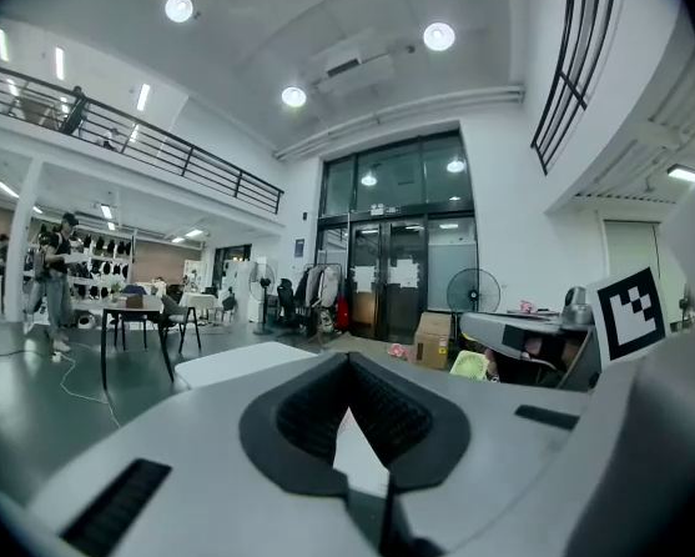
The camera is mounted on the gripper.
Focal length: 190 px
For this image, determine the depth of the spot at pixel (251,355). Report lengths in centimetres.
97.7 centimetres
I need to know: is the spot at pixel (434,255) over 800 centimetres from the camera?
Nope
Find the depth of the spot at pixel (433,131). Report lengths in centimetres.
387.3 centimetres
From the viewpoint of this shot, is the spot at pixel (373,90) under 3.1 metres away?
Nope
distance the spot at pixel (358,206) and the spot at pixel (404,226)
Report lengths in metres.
1.514 metres
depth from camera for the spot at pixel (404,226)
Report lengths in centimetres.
434.0 centimetres
